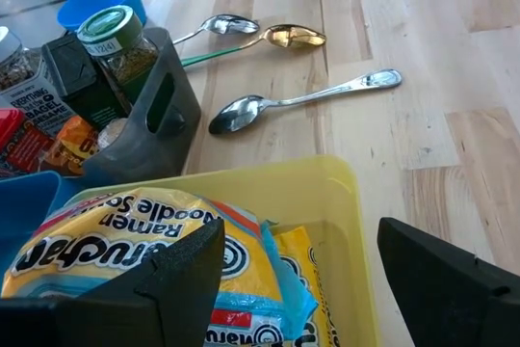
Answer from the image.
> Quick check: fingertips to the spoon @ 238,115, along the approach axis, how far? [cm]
About 19.5 centimeters
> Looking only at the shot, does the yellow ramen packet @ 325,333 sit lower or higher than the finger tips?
Lower
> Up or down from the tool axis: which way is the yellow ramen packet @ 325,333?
Down
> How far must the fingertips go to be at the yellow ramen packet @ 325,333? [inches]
About 3.2 inches
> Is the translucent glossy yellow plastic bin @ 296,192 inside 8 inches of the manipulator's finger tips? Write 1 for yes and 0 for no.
1
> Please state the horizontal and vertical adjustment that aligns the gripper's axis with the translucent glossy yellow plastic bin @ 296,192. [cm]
0.3 centimeters to the right, then 2.0 centimeters down
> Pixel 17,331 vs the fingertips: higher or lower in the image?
Lower
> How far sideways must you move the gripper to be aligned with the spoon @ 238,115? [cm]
4.4 centimeters to the left
